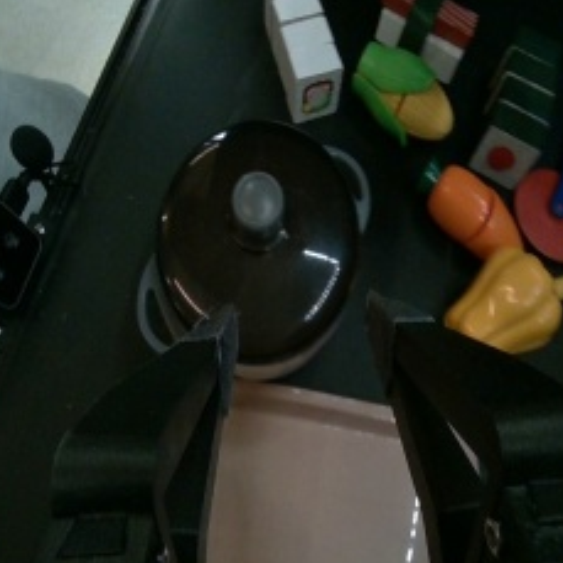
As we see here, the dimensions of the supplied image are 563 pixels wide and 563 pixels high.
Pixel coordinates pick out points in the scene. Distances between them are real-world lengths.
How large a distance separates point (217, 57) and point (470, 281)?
291 mm

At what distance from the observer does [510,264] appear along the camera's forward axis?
0.287 m

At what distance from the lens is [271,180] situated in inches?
9.33

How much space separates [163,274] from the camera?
0.783ft

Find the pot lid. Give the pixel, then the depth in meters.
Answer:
(259,229), 0.230 meters

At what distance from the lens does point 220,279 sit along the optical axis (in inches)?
9.23

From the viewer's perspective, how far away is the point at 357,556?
10.13 inches

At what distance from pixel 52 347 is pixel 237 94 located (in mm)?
235

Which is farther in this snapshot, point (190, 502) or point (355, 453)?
point (355, 453)

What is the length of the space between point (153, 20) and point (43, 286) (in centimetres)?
23.9

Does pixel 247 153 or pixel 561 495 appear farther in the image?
pixel 247 153

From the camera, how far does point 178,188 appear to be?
0.254 metres

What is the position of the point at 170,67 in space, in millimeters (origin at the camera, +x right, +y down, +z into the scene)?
(-112, -162, 386)

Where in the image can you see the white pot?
(161,311)

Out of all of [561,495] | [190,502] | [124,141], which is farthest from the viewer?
[124,141]

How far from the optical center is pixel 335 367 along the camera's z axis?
298 mm

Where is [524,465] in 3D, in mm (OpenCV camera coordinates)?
(45, 25, 71)

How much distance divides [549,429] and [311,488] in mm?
218

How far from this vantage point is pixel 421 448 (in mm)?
110
